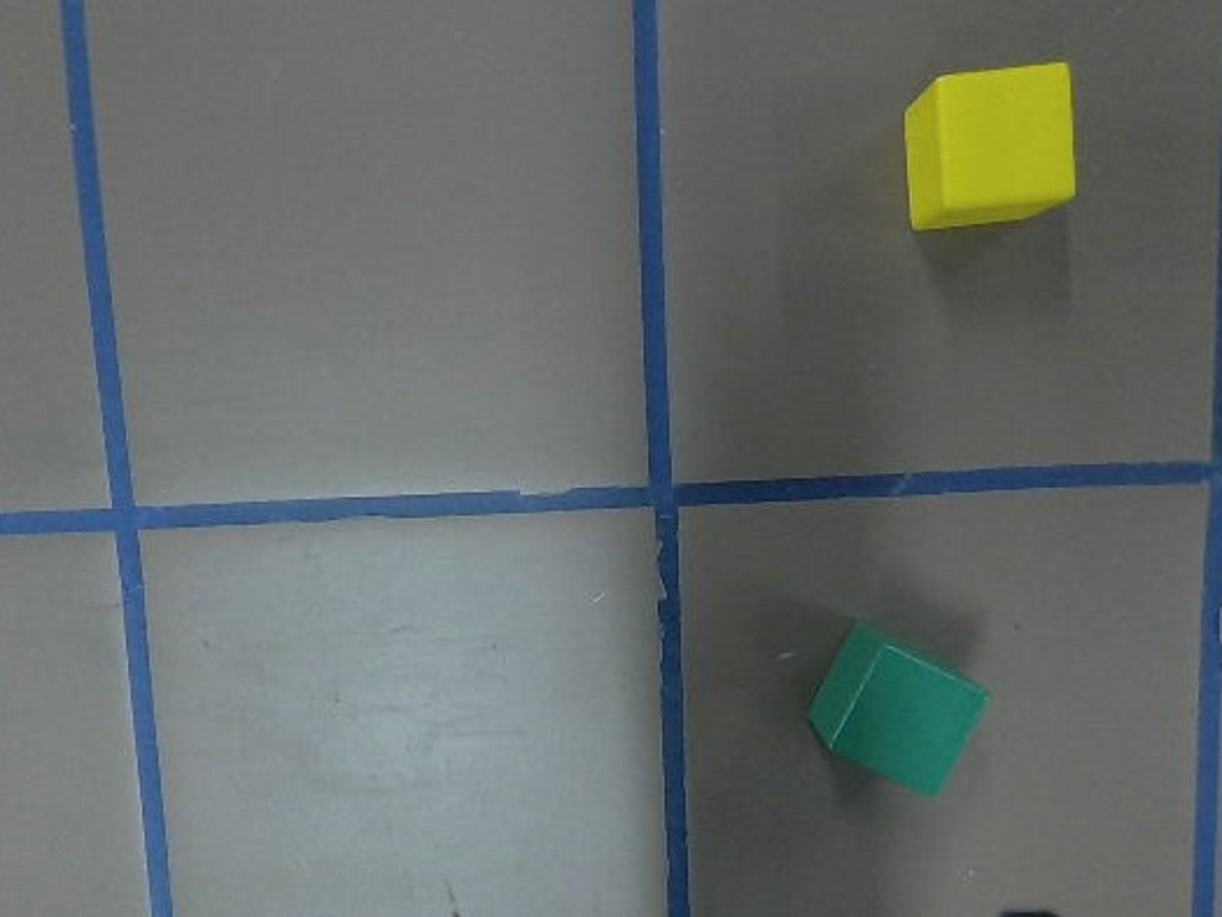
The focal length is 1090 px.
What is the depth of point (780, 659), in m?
0.491
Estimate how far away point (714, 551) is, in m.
0.484
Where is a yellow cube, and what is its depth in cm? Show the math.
Position in the image: (989, 136)
Endpoints: (909, 154), (1071, 138)
Size in pixels = sqrt((1071 - 909)^2 + (154 - 138)^2) = 163 px
True size: about 6.0 cm
Depth = focal length * true size / size in pixels = 1090 * 6.0 / 163 = 40.1 cm
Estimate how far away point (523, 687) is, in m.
0.496
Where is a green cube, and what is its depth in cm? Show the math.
Position in the image: (896, 712)
Endpoints: (829, 676), (961, 745)
Size in pixels = sqrt((961 - 829)^2 + (745 - 676)^2) = 149 px
True size: about 6.0 cm
Depth = focal length * true size / size in pixels = 1090 * 6.0 / 149 = 43.9 cm
